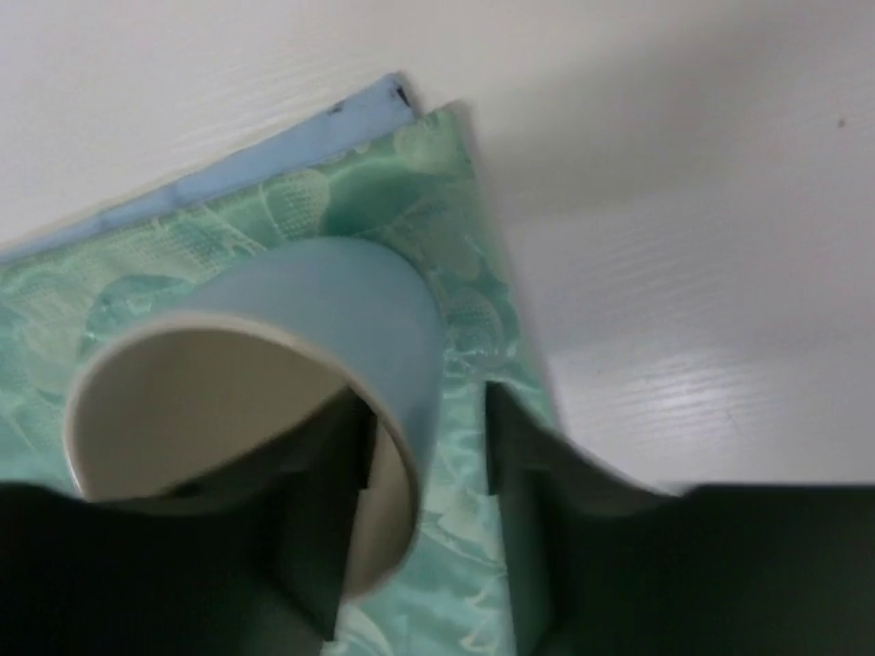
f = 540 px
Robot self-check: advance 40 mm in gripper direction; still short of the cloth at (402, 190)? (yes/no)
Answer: yes
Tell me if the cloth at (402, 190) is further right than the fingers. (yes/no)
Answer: no
